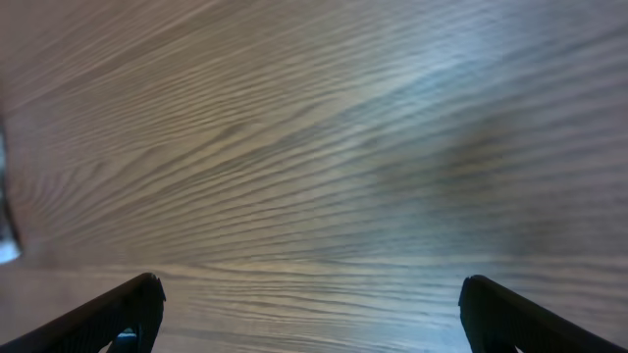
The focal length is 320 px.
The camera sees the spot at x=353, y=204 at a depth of nine inches.
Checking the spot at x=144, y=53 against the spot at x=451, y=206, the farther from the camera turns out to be the spot at x=144, y=53.
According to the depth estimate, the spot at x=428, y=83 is eight inches from the camera.
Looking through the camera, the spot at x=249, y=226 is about eleven inches away.
